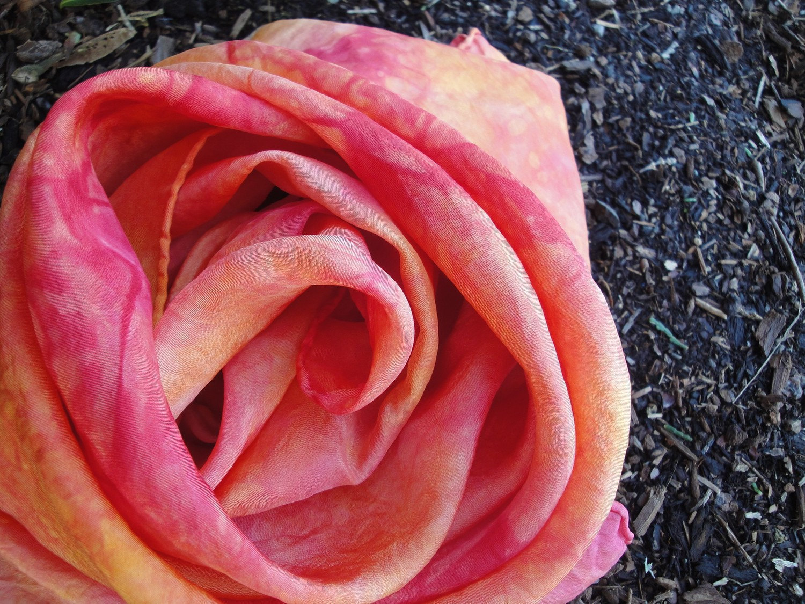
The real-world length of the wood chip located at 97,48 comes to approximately four centimetres.
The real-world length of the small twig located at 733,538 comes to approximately three centimetres.
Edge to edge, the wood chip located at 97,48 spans one centimetre.
